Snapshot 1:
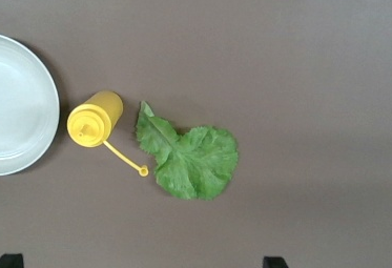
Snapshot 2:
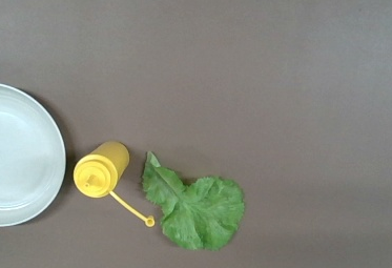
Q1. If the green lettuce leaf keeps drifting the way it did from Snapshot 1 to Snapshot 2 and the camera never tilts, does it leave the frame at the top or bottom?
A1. bottom

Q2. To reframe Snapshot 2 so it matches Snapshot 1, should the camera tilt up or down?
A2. down

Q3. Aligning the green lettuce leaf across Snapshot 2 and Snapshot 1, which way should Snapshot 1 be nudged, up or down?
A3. down

